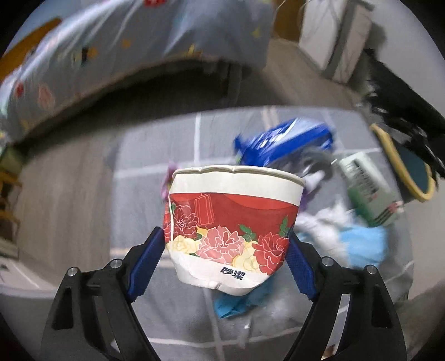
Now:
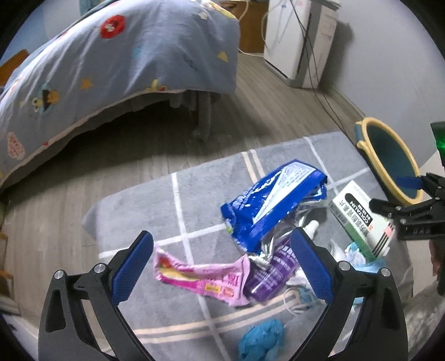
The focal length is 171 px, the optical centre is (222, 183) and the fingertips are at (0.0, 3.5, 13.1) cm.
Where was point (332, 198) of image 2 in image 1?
[339, 159]
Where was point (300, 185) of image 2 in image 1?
[307, 131]
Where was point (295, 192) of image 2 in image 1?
[302, 136]
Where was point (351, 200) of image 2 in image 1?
[359, 166]
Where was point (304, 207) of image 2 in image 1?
[309, 154]
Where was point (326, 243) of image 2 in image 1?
[329, 199]
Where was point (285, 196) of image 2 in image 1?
[291, 138]
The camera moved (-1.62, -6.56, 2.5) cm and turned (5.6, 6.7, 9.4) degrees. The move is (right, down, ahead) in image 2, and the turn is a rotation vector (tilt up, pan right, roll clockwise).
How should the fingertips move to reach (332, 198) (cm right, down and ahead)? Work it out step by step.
Match in image 1: (339, 159)
Lens distortion: too large to triangulate
Estimated depth ≈ 23.5 cm
Right of the camera ≈ 17.9 cm
Down from the camera ≈ 2.4 cm
From the fingertips = (right, down, depth) − fingertips = (17.9, 2.4, 23.5) − (0.0, 3.5, 13.1) = (17.9, -1.1, 10.4) cm
Would the fingertips close on that exact spot? no
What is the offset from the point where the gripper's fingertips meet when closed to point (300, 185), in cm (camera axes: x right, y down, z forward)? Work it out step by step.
Match in image 1: (307, 131)
Lens distortion: too large to triangulate
Estimated depth ≈ 19.2 cm
Right of the camera ≈ 9.5 cm
Down from the camera ≈ 0.2 cm
From the fingertips = (right, down, depth) − fingertips = (9.5, 0.2, 19.2) − (0.0, 3.5, 13.1) = (9.5, -3.3, 6.1) cm
Would the fingertips close on that exact spot? no
